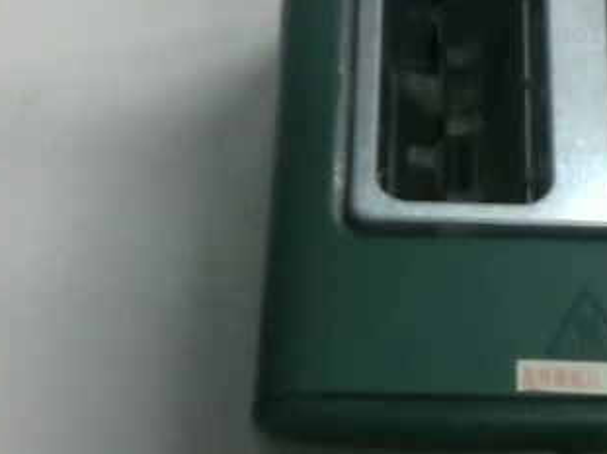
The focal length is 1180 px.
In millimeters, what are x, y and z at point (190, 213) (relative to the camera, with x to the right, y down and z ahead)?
(-39, -5, 421)

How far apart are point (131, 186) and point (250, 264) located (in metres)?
0.053

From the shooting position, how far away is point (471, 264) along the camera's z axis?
228 millimetres

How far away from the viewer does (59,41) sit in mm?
459

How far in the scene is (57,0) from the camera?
46.8 cm

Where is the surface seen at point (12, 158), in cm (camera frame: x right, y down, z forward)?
(-10.2, -2.4, 43.5)

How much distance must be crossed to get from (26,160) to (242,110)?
7.8cm

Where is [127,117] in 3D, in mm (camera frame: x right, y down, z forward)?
(-63, -39, 441)

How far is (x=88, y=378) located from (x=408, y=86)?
0.467 ft

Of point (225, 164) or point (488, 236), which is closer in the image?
point (488, 236)

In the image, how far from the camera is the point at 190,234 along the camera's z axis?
16.40 inches

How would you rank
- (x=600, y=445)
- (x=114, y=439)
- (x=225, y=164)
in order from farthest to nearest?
(x=225, y=164), (x=114, y=439), (x=600, y=445)

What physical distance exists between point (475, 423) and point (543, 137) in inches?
2.60

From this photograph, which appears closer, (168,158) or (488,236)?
(488,236)

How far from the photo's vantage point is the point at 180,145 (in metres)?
0.435

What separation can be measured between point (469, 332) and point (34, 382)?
0.692ft

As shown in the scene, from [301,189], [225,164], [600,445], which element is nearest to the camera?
[600,445]

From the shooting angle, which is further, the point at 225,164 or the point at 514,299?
the point at 225,164

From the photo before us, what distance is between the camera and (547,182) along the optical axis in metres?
0.238

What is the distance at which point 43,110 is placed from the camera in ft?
1.458

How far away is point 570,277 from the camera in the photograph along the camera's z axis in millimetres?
225

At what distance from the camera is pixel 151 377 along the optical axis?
0.391 metres
